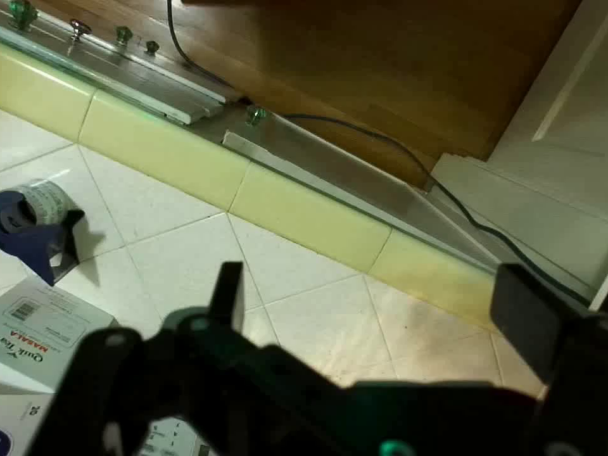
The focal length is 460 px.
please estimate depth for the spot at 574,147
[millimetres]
around 999 millimetres
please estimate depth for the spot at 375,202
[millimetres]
around 503 millimetres
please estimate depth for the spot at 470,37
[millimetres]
around 1298 millimetres
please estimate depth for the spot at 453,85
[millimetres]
around 1330 millimetres
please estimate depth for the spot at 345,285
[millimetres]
around 484 millimetres
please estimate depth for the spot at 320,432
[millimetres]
around 74 millimetres
